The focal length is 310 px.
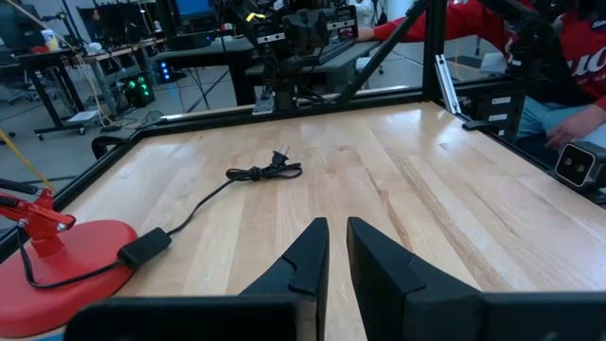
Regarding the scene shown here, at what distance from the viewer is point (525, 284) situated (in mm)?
270

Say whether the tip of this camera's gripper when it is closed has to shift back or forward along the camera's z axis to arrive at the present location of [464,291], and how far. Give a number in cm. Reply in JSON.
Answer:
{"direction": "back", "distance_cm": 5.3}

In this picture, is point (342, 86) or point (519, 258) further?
point (342, 86)

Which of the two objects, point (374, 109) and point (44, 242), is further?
point (374, 109)

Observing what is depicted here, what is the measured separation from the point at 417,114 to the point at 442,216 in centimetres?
38.5

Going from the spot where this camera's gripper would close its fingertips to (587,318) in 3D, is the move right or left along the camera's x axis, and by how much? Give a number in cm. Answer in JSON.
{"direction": "right", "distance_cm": 2.1}

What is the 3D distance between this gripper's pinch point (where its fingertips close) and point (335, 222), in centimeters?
27.8

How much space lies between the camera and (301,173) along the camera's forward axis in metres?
0.505

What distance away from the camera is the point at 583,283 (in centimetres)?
26.3

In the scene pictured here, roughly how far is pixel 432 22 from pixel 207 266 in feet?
2.218

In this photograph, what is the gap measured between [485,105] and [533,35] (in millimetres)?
182

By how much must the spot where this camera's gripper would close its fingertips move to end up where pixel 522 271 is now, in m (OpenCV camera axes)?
(0.191, 0.072, 0.172)

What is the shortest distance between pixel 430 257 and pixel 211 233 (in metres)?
0.261

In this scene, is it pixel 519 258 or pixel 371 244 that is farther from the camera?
pixel 519 258

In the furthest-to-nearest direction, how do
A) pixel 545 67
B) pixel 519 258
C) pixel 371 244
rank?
1. pixel 545 67
2. pixel 519 258
3. pixel 371 244

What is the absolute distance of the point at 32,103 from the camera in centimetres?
528.8

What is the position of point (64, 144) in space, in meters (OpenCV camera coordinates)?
(-2.816, -0.342, 3.553)

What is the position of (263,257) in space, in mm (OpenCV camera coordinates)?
(-47, 94, 344)

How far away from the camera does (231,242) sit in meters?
0.373

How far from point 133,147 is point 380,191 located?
0.602 meters

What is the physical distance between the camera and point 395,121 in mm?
665

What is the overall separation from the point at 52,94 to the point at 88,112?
682 mm

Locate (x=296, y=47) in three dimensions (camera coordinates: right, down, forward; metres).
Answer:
(-0.015, -0.217, 0.527)

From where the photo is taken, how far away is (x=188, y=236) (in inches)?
15.49

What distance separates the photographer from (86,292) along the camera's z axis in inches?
11.89

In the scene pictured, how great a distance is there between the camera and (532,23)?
70.4 cm

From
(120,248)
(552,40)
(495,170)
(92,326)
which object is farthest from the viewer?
(552,40)
